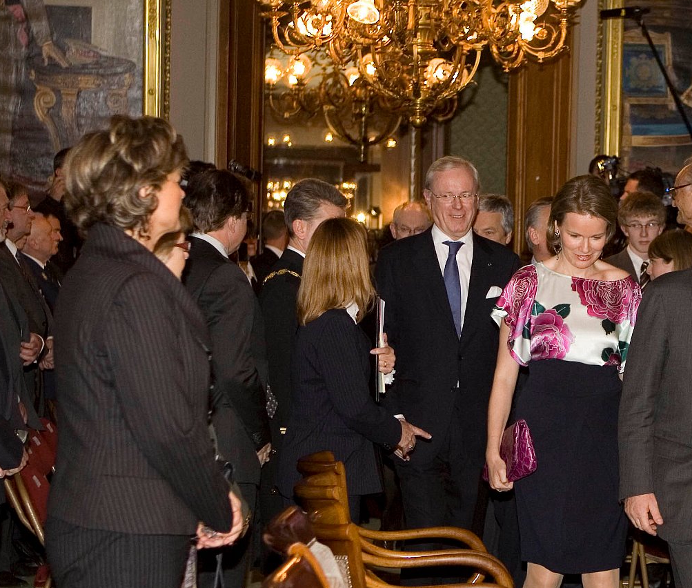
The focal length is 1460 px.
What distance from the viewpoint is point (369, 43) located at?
8637 millimetres

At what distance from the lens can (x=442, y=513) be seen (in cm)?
571

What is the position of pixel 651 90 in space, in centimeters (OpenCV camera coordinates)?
(249, -166, 1183)

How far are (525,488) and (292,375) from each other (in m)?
1.23

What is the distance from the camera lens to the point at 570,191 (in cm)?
468

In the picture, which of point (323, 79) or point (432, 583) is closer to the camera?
point (432, 583)

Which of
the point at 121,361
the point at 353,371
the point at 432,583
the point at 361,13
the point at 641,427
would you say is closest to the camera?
the point at 121,361

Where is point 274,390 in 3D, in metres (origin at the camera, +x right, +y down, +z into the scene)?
(-0.29, 0.40, 6.03)

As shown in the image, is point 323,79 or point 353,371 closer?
point 353,371

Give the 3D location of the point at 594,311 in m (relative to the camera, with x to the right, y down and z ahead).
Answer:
(0.80, 0.06, 4.67)

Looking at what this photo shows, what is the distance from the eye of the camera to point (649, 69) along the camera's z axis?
11.8 m

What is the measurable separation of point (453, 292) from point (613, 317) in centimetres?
118

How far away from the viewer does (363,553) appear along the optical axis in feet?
14.2

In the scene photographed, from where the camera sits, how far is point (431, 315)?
5.73 meters

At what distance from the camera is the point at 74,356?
2.95m

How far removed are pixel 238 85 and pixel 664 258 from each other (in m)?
5.98

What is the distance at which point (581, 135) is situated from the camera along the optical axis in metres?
11.8

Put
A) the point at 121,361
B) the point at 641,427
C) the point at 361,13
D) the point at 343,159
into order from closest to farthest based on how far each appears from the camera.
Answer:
the point at 121,361
the point at 641,427
the point at 361,13
the point at 343,159

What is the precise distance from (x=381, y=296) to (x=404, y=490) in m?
0.78

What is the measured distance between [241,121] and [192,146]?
671mm

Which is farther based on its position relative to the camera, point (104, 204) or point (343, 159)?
point (343, 159)

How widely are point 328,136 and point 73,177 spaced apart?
549 inches

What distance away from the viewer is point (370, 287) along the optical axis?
198 inches
